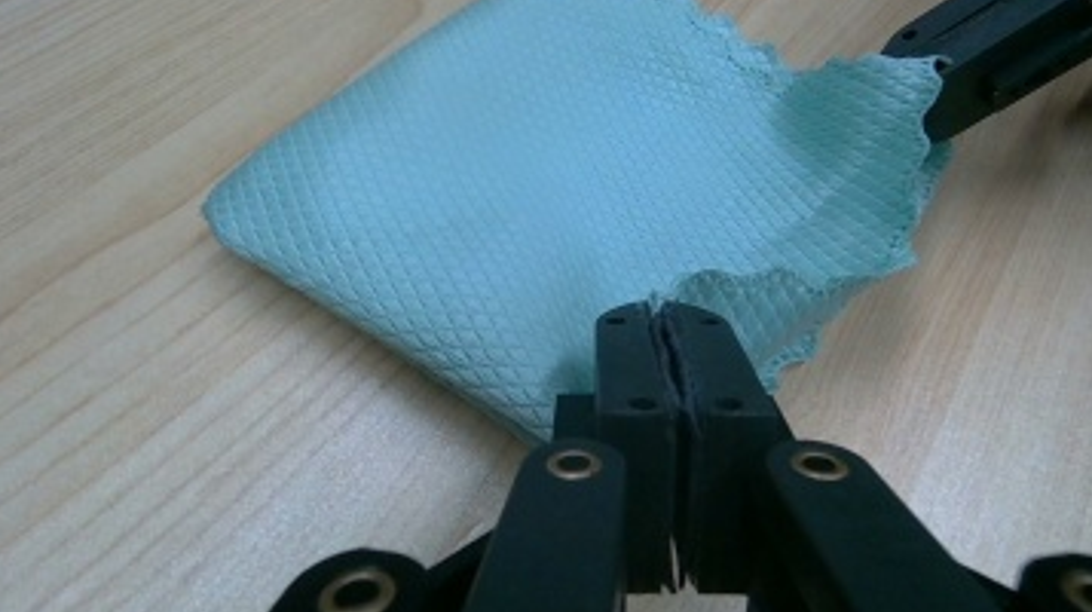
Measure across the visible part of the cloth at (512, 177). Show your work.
Physical size ~ 11.3 cm
Edges: (314, 113), (854, 290)
Size in pixels = sqrt((854 - 314)**2 + (290 - 113)**2) = 568 px
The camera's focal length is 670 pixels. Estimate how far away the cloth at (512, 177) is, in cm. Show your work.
Distance from the camera = focal length * physical size / size in pixels = 670 * 11.3 / 568 = 13.3 cm
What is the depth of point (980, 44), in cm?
13.5
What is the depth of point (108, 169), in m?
0.148
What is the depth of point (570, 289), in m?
0.118
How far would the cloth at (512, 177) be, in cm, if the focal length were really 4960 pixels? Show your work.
Distance from the camera = focal length * physical size / size in pixels = 4960 * 11.3 / 568 = 98.7 cm
